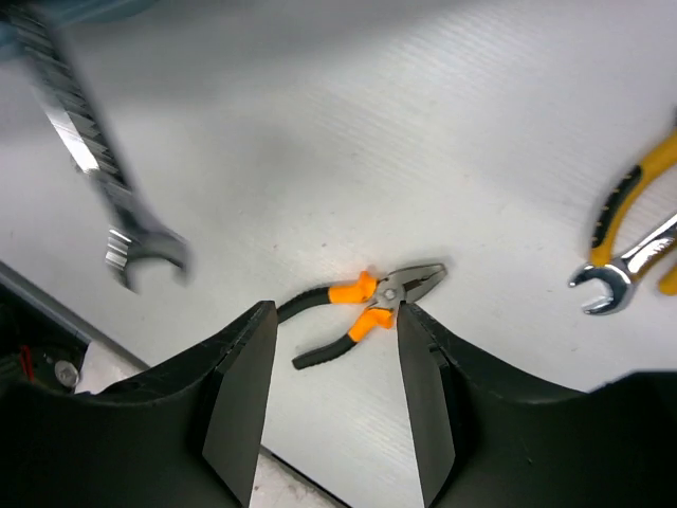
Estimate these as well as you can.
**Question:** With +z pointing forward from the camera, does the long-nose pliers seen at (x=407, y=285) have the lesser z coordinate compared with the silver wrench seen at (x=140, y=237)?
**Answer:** No.

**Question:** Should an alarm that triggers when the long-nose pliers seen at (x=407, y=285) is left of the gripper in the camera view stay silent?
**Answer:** Yes.

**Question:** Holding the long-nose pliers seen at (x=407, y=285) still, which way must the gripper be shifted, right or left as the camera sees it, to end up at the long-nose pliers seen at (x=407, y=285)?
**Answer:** Right.

